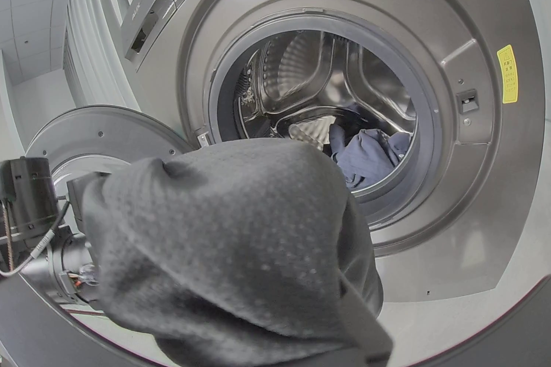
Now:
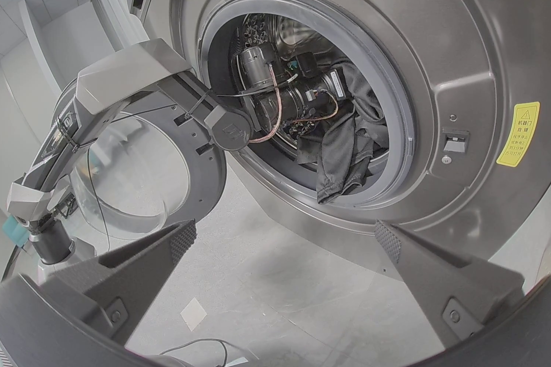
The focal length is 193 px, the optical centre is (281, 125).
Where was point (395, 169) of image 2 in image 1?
[429, 150]
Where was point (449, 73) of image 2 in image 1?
[447, 47]
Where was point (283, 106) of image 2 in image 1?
moved
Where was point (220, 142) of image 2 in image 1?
moved
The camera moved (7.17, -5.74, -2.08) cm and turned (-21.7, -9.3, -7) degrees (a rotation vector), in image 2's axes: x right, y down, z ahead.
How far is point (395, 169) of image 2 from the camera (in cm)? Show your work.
Match in image 1: (429, 150)
Lens distortion: too large to triangulate
Depth by eye ≈ 17.0 cm
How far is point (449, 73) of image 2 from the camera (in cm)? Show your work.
Match in image 1: (447, 47)
Lens distortion: too large to triangulate
Depth by eye ≈ 9.8 cm
